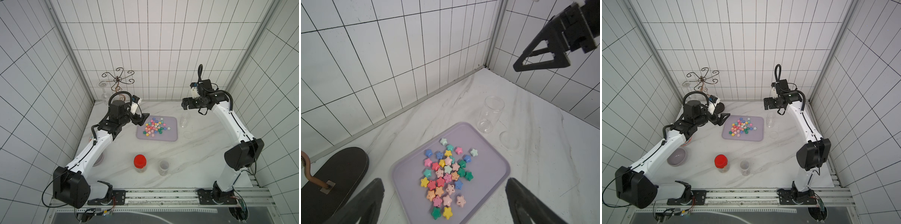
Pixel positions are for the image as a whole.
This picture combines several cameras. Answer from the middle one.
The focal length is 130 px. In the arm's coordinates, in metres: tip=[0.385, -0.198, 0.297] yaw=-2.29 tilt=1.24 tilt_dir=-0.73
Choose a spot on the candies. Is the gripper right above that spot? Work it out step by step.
Candies: at (447, 175)
Going straight down, the gripper lands at: (439, 223)
Error right in the image ≈ 0.022 m
Error up in the image ≈ 0.096 m
Image right, in the arm's axes = (cos(yaw), sin(yaw)) = (cos(-2.29), sin(-2.29)) = (-0.659, -0.752)
Image up, in the arm's axes = (-sin(yaw), cos(yaw)) = (0.752, -0.659)
Move = error right * image right + error up * image up = 0.022 * (-0.659, -0.752) + 0.096 * (0.752, -0.659) = (0.058, -0.080) m
Goal = tip + move = (0.385, -0.198) + (0.058, -0.080) = (0.443, -0.278) m
Distance to move = sqrt(0.058^2 + (-0.080)^2) = 0.099 m
Lined up (within 0.02 m)? 0.099 >= 0.02, so no
